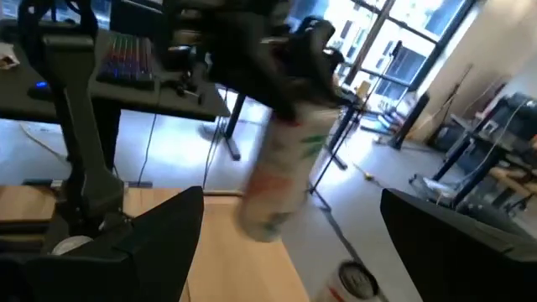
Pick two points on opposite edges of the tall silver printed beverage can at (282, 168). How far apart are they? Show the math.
Physical span ≈ 4.6 cm
Edge pixels: (256, 158), (308, 179)
Apparent span = √((308 - 256)² + (179 - 158)²) = 56 px
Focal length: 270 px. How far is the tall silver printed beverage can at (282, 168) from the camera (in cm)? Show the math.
Depth = focal length × physical span / apparent span = 270 × 4.6 / 56 = 22.2 cm
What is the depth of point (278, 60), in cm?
27.3
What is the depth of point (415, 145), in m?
5.23
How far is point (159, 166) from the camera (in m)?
2.10
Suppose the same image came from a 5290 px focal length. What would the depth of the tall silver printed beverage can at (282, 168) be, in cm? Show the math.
Depth = focal length × physical span / apparent span = 5290 × 4.6 / 56 = 434.5 cm
